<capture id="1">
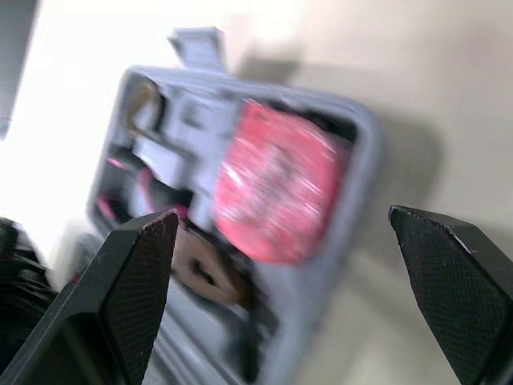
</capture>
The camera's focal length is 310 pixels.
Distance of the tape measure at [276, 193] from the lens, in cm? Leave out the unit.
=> 11.8
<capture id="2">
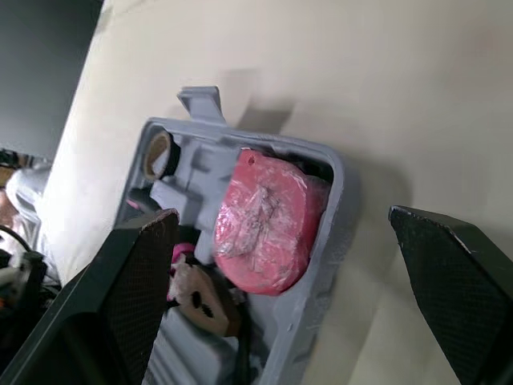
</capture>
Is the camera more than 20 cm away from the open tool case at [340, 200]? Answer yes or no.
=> No.
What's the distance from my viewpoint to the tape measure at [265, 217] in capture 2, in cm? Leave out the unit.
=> 13.2
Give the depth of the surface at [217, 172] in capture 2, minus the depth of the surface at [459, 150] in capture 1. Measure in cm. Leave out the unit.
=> 8.3
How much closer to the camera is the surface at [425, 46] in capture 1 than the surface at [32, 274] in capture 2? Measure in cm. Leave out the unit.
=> 13.9
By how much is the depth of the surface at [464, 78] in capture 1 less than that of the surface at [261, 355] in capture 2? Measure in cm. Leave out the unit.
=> 3.8
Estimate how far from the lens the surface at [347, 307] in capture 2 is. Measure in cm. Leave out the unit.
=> 11.6
